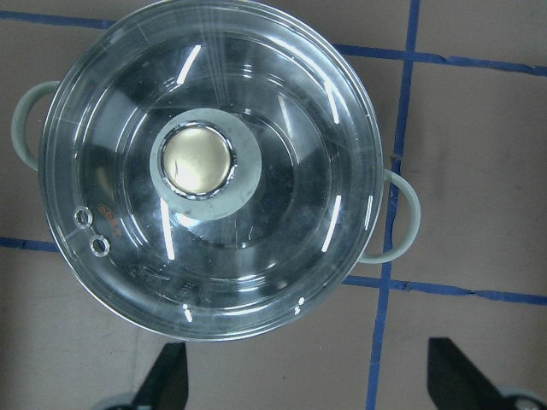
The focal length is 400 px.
1. You're looking through the wrist camera. How would you move to aim straight at the metallic knob seen at x=197, y=160 in millimetres?
left by 55 mm, up by 75 mm
2. How far must you still advance to be level with the metallic knob seen at x=197, y=160 in millimetres?
67 mm
